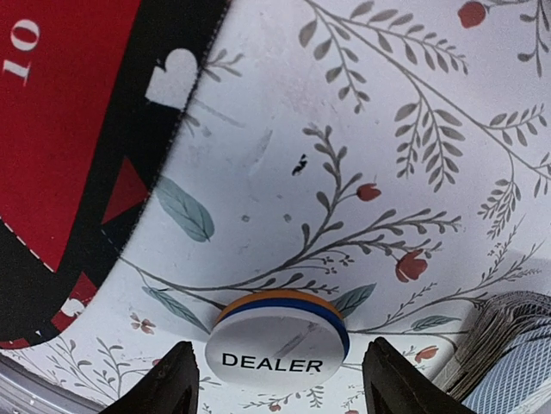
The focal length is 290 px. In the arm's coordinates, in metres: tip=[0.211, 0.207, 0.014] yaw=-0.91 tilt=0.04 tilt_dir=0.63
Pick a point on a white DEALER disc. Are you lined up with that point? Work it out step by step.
White DEALER disc: pixel (274, 349)
Going straight down, the gripper lands at: (281, 355)
Error right in the image: about -0.002 m
Error up in the image: about 0.007 m
Image right, in the arm's axes = (cos(yaw), sin(yaw)) = (cos(-0.91), sin(-0.91)) = (0.614, -0.790)
Image up, in the arm's axes = (-sin(yaw), cos(yaw)) = (0.790, 0.614)
Move = error right * image right + error up * image up = -0.002 * (0.614, -0.790) + 0.007 * (0.790, 0.614) = (0.004, 0.006) m
Goal = tip + move = (0.211, 0.207) + (0.004, 0.006) = (0.215, 0.213) m
Length of the move = sqrt(0.004^2 + 0.006^2) = 0.007 m
Lined up (within 0.02 m)? 0.007 < 0.02, so yes
